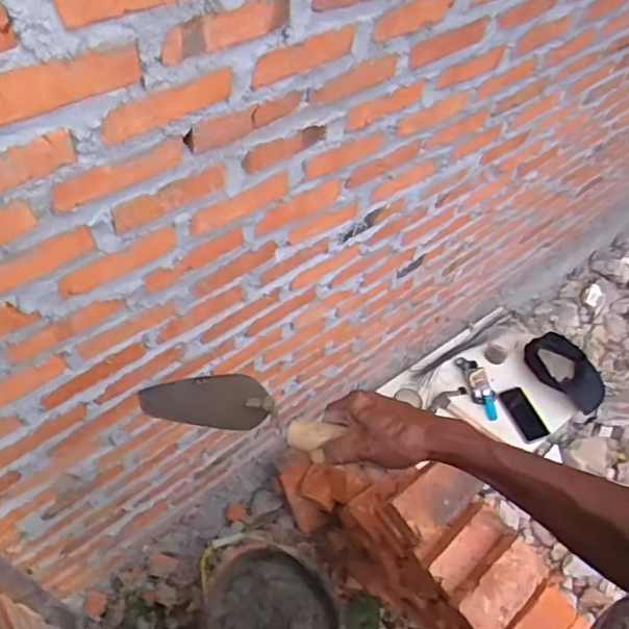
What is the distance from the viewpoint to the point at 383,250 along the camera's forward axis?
1.129m

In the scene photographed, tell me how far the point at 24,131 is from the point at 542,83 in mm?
891

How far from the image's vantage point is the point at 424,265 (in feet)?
4.253

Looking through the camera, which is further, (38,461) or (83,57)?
(38,461)

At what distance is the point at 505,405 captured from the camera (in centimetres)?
151.9

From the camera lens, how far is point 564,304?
1.838 metres

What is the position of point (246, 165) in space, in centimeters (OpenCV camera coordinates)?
(-8.5, -18.6, 74.3)

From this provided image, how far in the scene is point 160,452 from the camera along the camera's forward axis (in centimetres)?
109.7

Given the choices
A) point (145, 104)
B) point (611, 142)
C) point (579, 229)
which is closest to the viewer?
point (145, 104)

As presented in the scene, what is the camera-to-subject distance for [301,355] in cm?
121.1

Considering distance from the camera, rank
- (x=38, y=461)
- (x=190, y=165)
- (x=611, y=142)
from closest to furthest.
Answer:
(x=190, y=165) < (x=38, y=461) < (x=611, y=142)

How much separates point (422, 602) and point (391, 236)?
0.675 meters

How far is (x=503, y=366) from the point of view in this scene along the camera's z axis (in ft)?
5.131

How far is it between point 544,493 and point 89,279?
1.736ft

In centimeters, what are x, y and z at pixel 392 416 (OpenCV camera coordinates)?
(7.1, 9.2, 54.4)

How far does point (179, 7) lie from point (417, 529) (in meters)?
0.809

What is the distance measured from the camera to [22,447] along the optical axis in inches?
32.01

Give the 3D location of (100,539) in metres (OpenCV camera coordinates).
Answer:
(-0.418, 0.440, 1.169)

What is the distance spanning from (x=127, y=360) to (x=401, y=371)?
0.907 metres

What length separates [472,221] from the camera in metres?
1.302

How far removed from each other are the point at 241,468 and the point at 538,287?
1.037m

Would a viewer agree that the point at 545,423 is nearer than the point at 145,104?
No
